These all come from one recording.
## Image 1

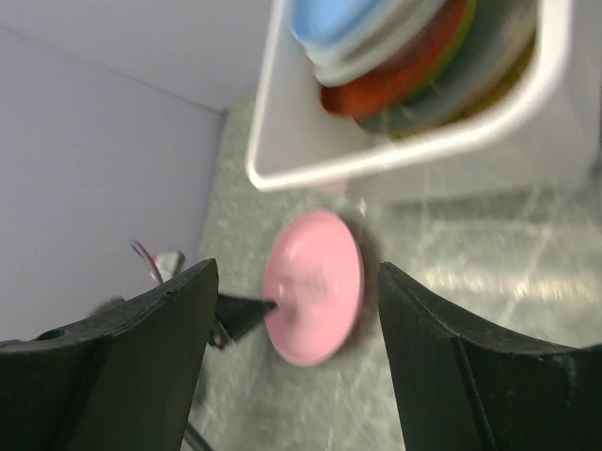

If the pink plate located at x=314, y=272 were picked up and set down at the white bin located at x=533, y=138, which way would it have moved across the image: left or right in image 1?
Right.
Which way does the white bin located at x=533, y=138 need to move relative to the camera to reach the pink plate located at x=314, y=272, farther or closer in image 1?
Farther.
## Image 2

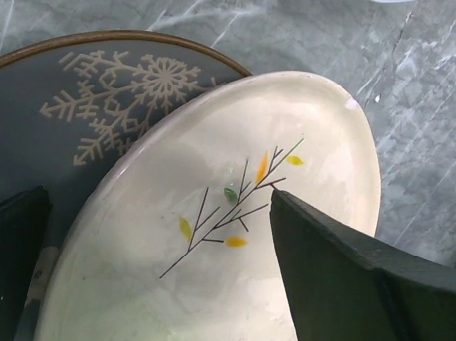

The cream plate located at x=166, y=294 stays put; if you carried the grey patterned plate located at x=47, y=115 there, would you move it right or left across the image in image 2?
Right.
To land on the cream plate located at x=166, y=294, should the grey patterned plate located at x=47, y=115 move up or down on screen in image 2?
Down.
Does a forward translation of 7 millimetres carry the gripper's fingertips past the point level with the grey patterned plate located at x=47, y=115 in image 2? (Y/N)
N.
